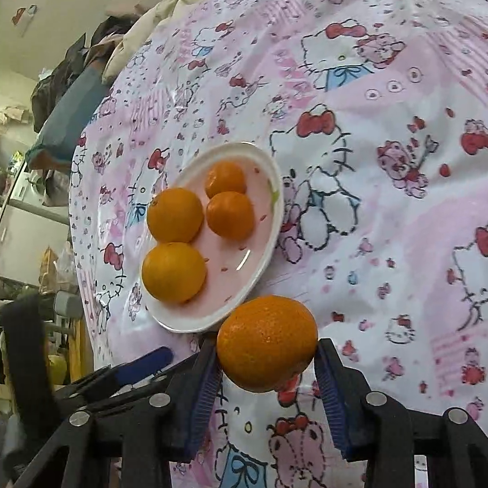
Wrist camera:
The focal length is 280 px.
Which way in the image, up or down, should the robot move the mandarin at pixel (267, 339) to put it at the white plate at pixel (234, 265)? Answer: up
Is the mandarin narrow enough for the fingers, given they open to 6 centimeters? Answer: Yes
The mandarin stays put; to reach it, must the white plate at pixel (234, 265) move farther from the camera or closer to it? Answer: closer
